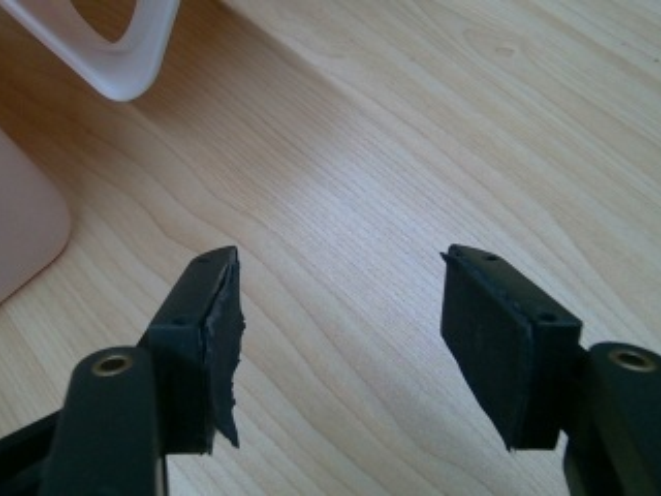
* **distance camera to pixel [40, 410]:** 16.2 centimeters
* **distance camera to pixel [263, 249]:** 19.1 centimeters
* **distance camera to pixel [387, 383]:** 17.2 centimeters
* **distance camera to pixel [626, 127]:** 22.2 centimeters
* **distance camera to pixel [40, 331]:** 17.3 centimeters
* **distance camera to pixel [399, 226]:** 19.7 centimeters
